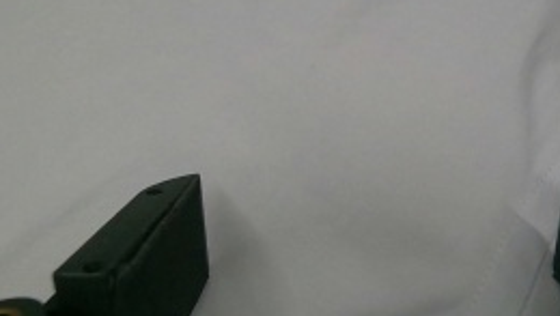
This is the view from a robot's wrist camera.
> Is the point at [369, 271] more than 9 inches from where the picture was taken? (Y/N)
N
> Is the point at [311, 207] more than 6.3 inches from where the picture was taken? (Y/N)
N
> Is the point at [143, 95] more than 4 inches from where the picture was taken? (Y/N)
Y
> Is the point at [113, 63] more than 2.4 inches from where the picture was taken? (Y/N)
Y
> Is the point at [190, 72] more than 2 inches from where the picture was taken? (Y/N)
Y
